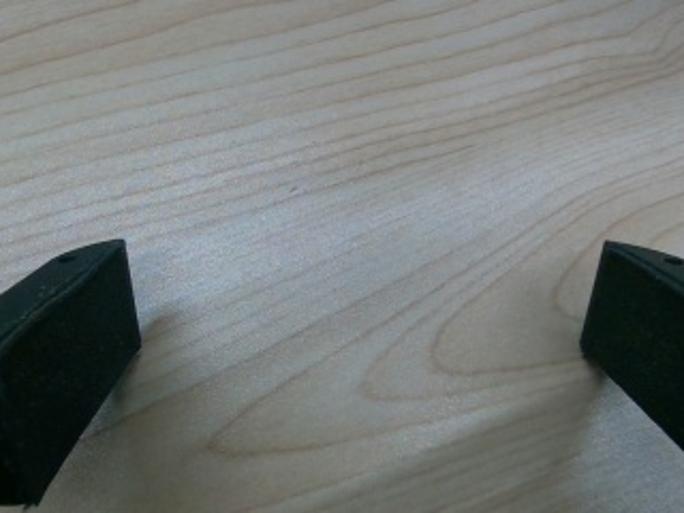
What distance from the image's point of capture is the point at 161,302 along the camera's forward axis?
0.098m

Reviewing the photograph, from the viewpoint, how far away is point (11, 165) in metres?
0.110

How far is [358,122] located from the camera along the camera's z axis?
11.9 centimetres

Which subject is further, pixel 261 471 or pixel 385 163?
pixel 385 163

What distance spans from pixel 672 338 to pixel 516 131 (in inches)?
2.66

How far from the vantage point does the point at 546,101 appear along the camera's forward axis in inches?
4.91

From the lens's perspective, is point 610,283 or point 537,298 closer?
point 610,283

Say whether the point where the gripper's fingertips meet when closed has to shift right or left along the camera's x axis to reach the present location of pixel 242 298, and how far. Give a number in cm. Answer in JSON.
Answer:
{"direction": "left", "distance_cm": 2.6}

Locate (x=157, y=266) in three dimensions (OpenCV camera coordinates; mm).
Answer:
(-41, 2, 101)

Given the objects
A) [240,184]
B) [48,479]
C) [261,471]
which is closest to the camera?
[48,479]

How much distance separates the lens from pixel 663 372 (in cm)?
7.1

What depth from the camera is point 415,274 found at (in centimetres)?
10.3

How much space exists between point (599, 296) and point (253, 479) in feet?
0.230

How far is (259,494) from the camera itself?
8.4 cm

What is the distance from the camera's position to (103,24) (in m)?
0.130

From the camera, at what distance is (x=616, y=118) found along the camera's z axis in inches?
4.84

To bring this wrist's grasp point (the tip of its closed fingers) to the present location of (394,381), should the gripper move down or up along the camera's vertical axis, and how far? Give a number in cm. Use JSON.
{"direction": "down", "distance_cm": 1.7}

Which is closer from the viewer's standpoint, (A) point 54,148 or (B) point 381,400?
(B) point 381,400

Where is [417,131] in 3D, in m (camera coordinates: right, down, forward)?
(0.019, -0.032, 0.119)

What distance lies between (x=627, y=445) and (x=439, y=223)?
5.7 centimetres

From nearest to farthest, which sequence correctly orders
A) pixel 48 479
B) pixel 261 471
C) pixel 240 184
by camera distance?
pixel 48 479 < pixel 261 471 < pixel 240 184

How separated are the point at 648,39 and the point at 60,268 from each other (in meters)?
0.160

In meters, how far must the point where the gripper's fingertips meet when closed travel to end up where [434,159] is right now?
0.036

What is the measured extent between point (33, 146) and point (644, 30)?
171mm

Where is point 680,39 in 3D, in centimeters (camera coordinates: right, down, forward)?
(9.7, -6.2, 13.6)

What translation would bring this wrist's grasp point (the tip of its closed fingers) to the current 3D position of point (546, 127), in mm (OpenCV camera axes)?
(48, -41, 7)
